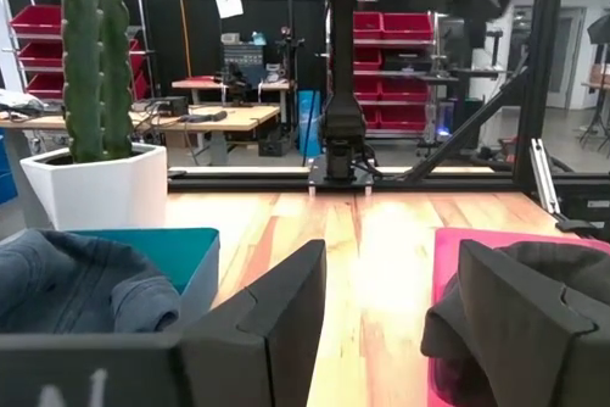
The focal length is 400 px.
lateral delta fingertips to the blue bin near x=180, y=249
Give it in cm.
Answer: left: 21.3 centimeters
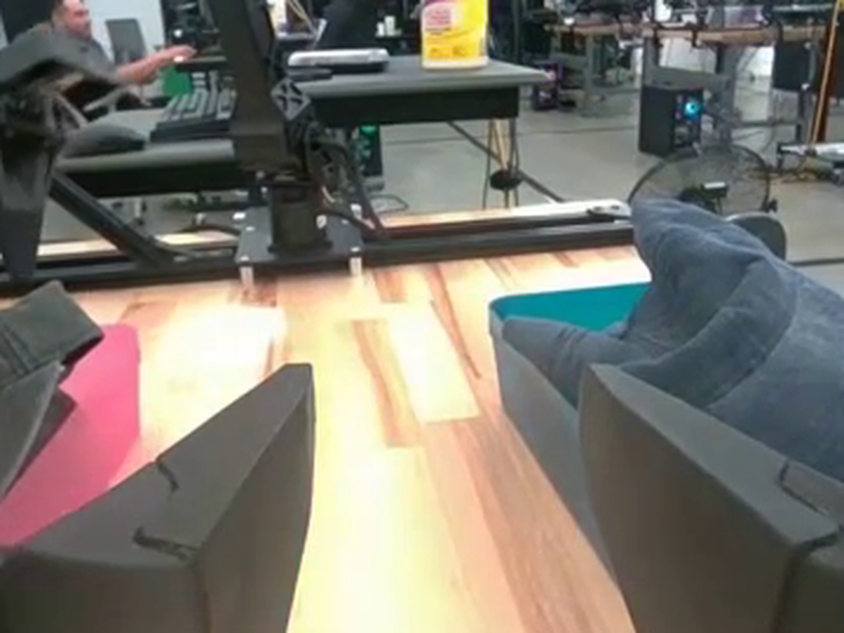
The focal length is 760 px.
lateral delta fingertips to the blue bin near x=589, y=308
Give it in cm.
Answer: right: 12.2 centimeters
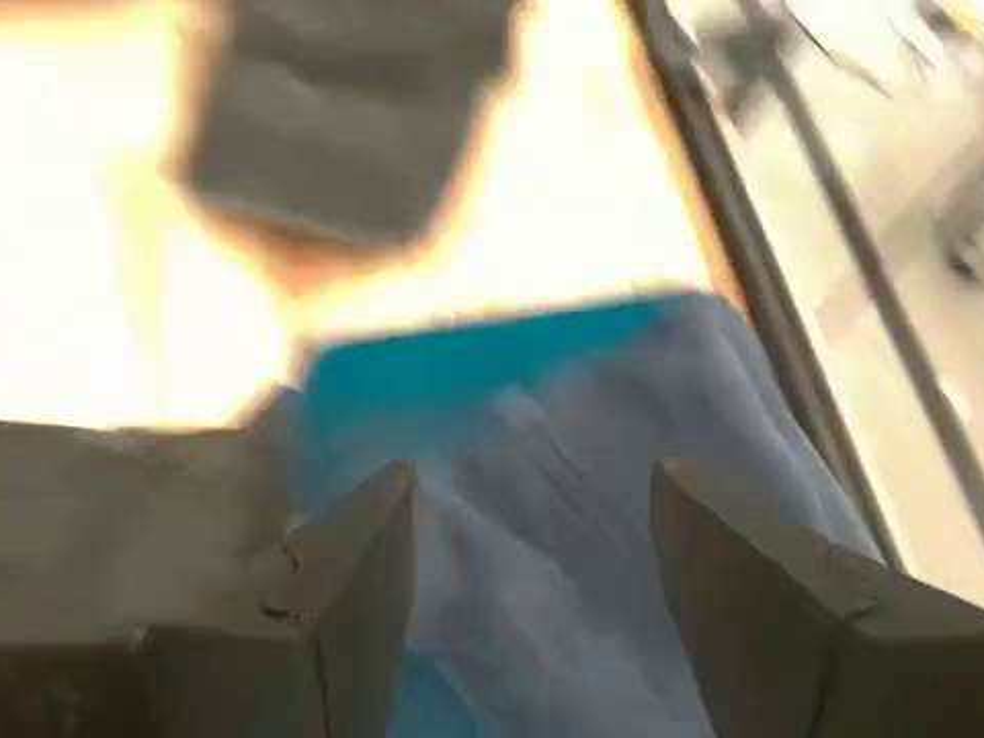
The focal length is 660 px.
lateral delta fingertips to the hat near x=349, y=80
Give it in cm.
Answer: left: 7.8 centimeters
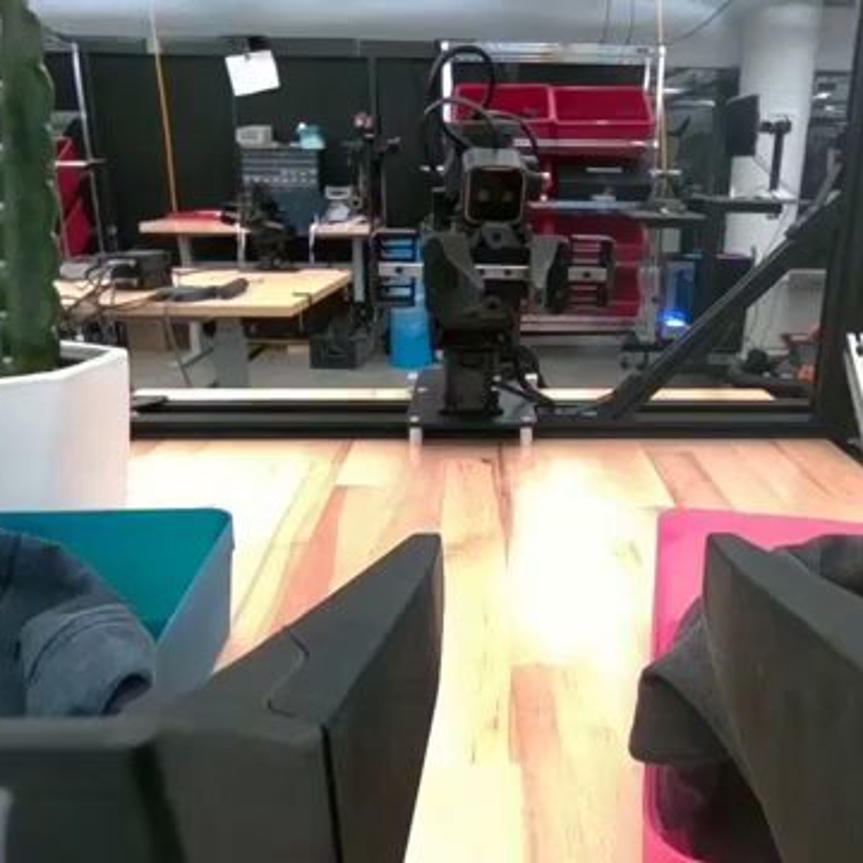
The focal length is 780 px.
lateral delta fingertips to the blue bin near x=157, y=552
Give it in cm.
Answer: left: 21.3 centimeters
